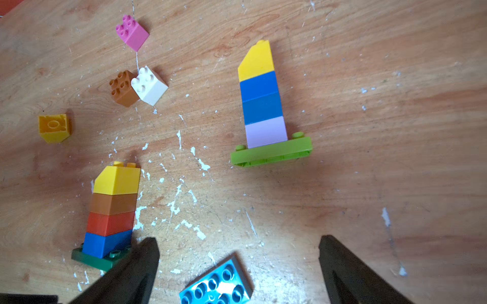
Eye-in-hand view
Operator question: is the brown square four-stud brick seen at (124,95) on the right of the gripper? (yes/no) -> No.
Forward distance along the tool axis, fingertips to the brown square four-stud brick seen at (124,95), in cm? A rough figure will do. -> About 16cm along the axis.
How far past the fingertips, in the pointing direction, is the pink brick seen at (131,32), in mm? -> Looks like 219mm.
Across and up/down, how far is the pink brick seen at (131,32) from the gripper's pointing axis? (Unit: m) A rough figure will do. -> Move the gripper 0.15m to the left and 0.12m up.
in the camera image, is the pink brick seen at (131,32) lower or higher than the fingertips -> The pink brick seen at (131,32) is higher in the camera image.
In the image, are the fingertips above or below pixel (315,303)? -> In the image, the fingertips are above pixel (315,303).
